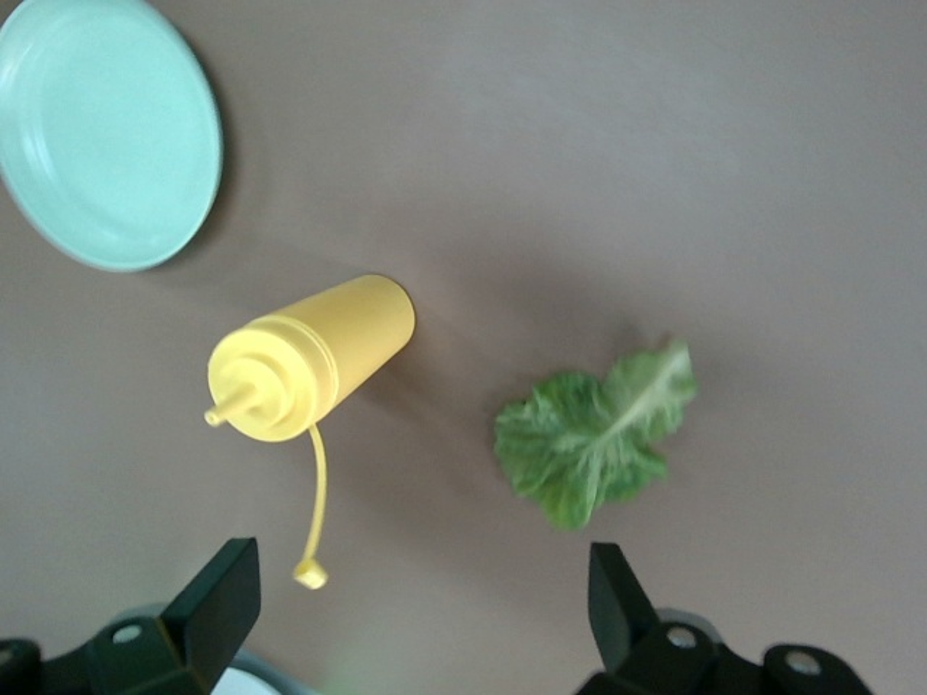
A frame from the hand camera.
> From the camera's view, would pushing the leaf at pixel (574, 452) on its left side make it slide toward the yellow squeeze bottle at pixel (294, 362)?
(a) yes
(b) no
b
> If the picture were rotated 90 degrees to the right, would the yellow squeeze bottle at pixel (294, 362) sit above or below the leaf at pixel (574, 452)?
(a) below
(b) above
b
